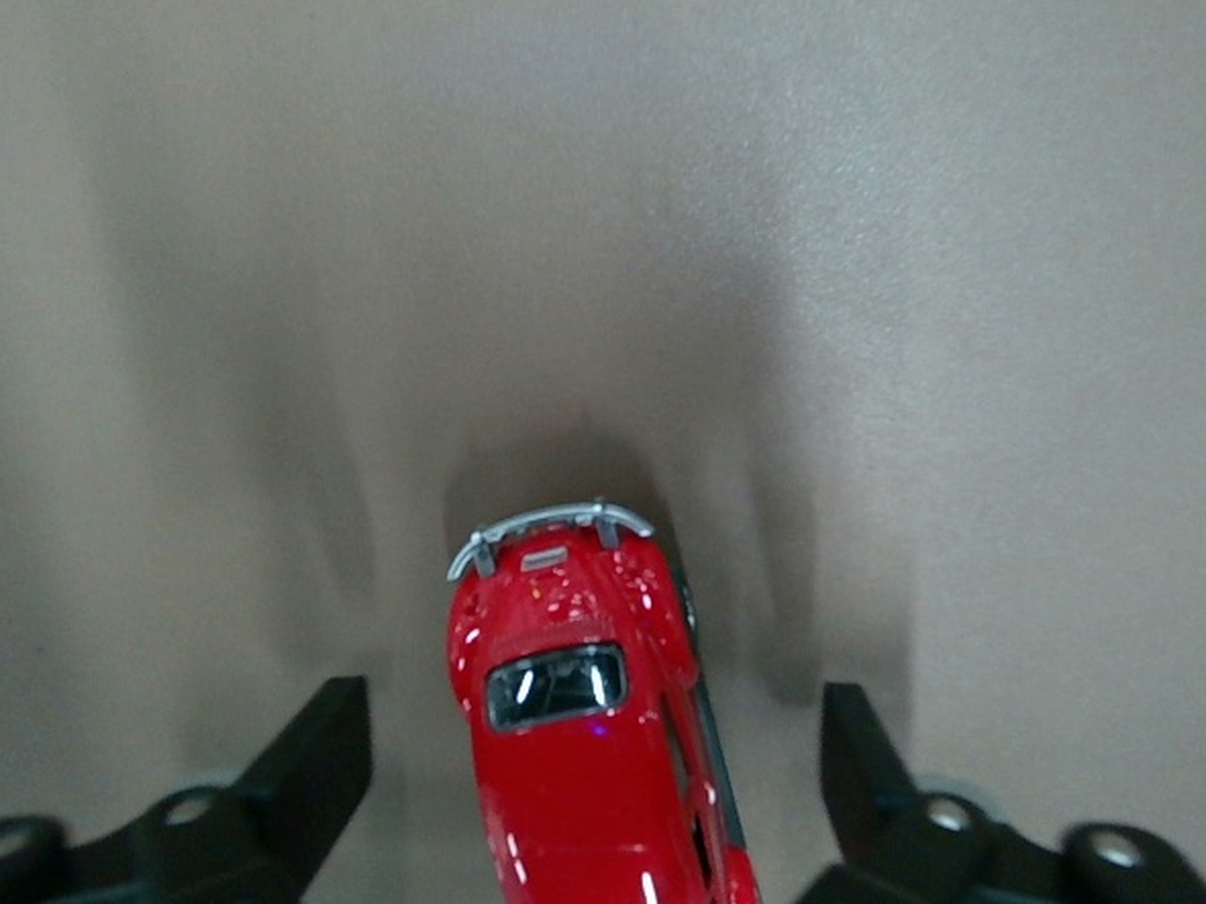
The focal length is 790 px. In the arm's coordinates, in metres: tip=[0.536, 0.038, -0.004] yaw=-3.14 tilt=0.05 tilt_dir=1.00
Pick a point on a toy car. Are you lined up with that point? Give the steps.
Toy car: pixel (607, 802)
Going straight down, the gripper lands at: (603, 704)
Gap right in the picture ≈ 0.003 m
Gap up in the picture ≈ 0.004 m
Picture right, in the arm's axes = (cos(yaw), sin(yaw)) = (cos(-3.14), sin(-3.14)) = (-1.000, -0.002)
Picture up, in the arm's axes = (-sin(yaw), cos(yaw)) = (0.002, -1.000)
Move = gap right * picture right + gap up * picture up = 0.003 * (-1.000, -0.002) + 0.004 * (0.002, -1.000) = (-0.003, -0.004) m
Goal = tip + move = (0.536, 0.038) + (-0.003, -0.004) = (0.533, 0.034) m
Length of the move = sqrt((-0.003)^2 + (-0.004)^2) = 0.005 m
Lined up (within 0.02 m)? 0.005 < 0.02, so yes
